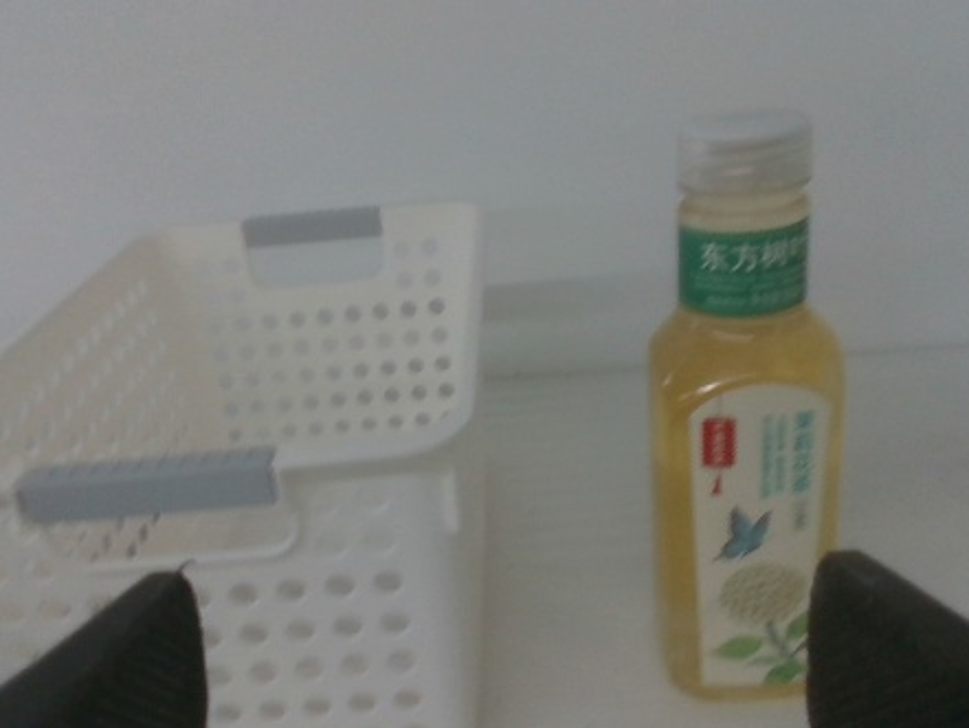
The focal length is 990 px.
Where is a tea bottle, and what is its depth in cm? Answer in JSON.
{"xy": [745, 423], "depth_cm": 30.8}
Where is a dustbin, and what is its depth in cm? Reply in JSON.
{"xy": [212, 500], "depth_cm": 27.2}
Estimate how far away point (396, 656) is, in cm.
31.9
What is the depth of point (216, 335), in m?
0.524
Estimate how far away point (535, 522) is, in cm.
49.5
